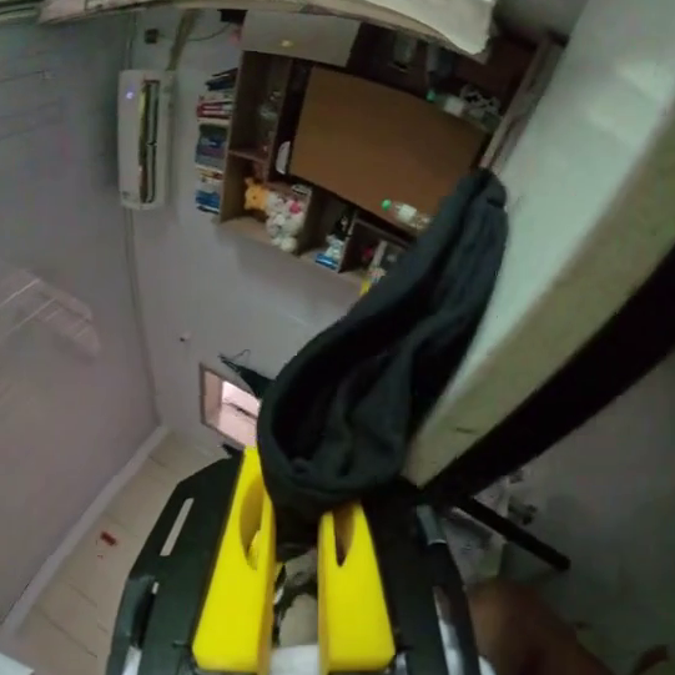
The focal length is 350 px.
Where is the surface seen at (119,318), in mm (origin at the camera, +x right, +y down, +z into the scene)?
(-1770, -249, 2589)

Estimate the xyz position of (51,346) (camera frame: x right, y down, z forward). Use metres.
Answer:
(-1.990, -0.079, 2.000)

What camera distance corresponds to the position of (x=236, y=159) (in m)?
1.752

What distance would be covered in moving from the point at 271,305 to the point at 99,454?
7.240 feet

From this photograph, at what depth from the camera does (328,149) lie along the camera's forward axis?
1.480 m

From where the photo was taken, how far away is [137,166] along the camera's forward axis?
6.226ft

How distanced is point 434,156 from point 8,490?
130.99 inches

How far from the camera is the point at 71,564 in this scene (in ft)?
7.036

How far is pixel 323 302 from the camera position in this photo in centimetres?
220.6

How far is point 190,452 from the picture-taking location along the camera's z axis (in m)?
3.429

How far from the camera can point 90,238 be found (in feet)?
6.821

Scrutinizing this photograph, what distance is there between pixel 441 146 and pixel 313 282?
1134mm

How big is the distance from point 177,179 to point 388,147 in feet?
4.633

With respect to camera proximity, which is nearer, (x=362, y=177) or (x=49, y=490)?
(x=362, y=177)

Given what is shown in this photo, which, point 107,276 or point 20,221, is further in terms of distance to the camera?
point 107,276

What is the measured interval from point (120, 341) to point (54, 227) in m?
1.194

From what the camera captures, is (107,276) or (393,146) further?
(107,276)

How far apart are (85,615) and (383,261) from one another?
3.660 metres

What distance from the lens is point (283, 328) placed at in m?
2.392

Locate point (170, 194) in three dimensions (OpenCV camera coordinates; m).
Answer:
(-1.049, -1.007, 2.133)

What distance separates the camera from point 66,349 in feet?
7.038
